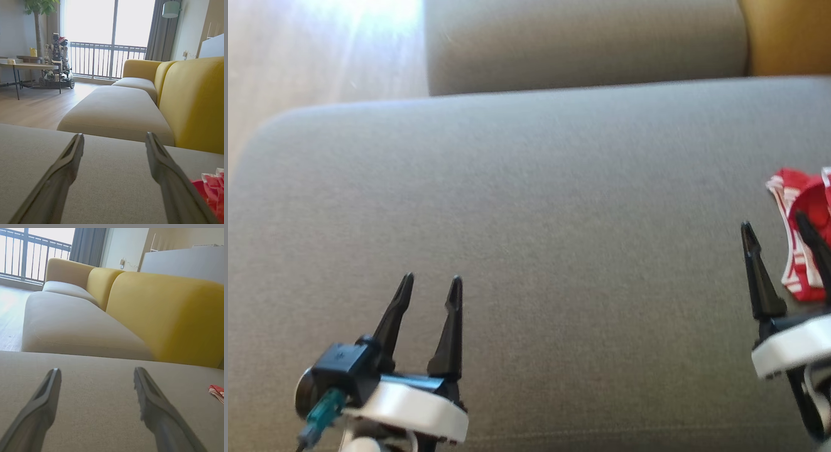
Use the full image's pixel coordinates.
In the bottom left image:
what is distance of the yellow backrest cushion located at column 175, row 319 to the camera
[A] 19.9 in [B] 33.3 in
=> [B] 33.3 in
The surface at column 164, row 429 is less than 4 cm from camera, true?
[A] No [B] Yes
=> [A] No
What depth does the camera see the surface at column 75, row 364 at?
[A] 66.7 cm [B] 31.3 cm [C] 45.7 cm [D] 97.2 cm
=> [C] 45.7 cm
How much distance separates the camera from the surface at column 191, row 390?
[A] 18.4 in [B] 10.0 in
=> [A] 18.4 in
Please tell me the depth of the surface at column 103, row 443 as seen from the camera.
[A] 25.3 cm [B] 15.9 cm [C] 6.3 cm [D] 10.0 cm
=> [A] 25.3 cm
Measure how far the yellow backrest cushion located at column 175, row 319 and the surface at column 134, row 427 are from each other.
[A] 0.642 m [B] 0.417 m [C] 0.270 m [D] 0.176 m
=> [A] 0.642 m
